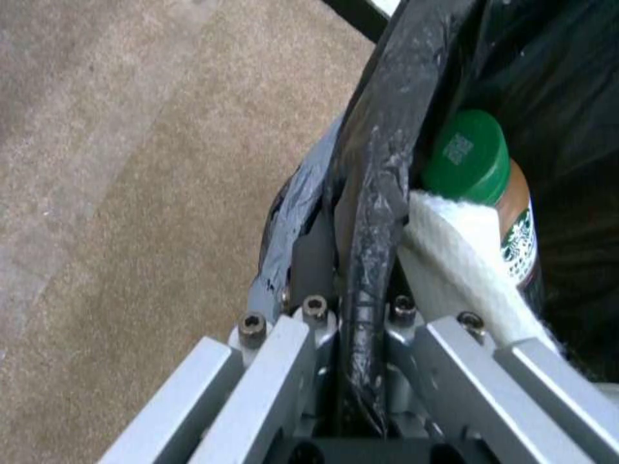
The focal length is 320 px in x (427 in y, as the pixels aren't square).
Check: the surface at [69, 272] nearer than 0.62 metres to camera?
Yes
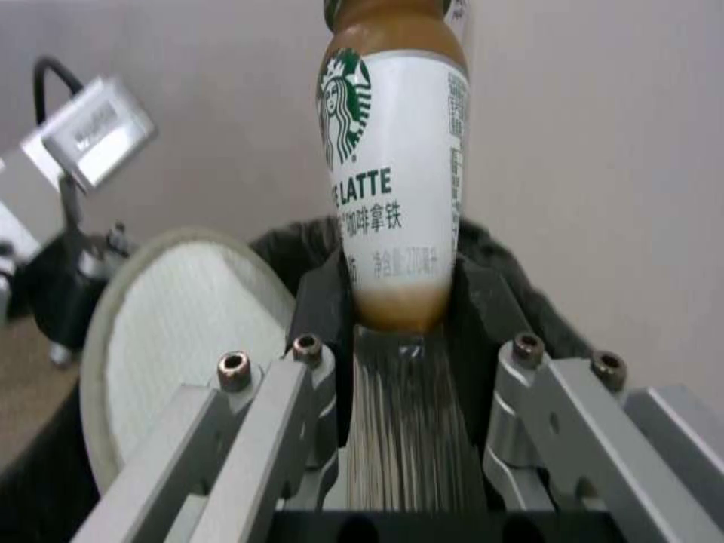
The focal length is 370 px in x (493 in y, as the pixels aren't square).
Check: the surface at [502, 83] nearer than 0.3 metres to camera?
No
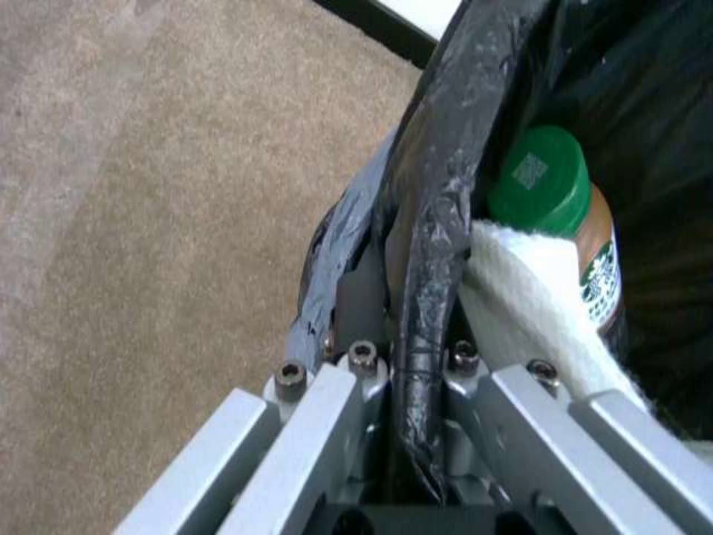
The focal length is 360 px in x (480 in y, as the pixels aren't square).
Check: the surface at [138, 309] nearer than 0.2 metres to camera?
No
